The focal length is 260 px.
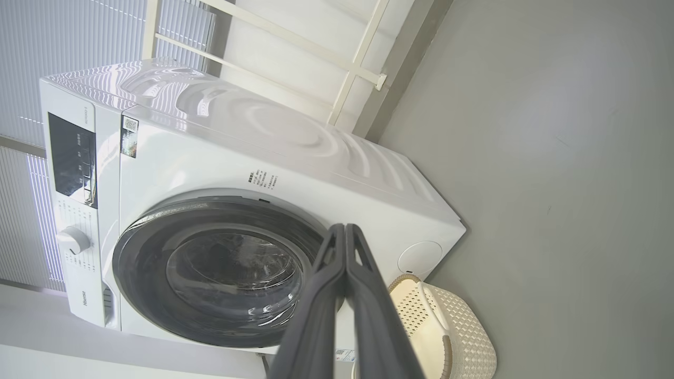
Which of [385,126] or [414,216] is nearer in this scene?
[414,216]

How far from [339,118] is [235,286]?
846mm

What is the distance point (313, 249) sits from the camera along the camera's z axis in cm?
47.3

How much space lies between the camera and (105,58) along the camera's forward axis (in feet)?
3.198

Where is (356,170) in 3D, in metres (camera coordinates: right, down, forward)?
(0.044, -0.037, 0.540)

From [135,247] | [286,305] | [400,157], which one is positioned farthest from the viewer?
[400,157]

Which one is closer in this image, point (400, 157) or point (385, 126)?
point (400, 157)

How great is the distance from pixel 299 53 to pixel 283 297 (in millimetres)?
925

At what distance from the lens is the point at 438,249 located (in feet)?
1.878

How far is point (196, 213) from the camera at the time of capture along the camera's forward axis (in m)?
0.416

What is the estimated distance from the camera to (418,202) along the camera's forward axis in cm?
54.2

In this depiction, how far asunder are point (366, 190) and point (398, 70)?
83.6 cm

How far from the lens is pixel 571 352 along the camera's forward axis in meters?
0.343

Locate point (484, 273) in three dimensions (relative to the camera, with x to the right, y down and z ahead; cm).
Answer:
(29.8, 17.1, 51.4)

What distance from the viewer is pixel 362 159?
613mm

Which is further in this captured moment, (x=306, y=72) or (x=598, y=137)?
(x=306, y=72)

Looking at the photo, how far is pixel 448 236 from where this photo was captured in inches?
21.82

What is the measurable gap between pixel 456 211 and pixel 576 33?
1.397ft

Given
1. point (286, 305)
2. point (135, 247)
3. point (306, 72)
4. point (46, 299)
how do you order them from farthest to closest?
point (46, 299) → point (306, 72) → point (286, 305) → point (135, 247)

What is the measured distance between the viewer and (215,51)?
3.305 ft

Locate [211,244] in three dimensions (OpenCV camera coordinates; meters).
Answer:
(-0.260, 0.118, 0.543)

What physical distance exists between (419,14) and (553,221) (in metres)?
1.016

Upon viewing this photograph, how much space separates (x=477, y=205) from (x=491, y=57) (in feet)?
1.392
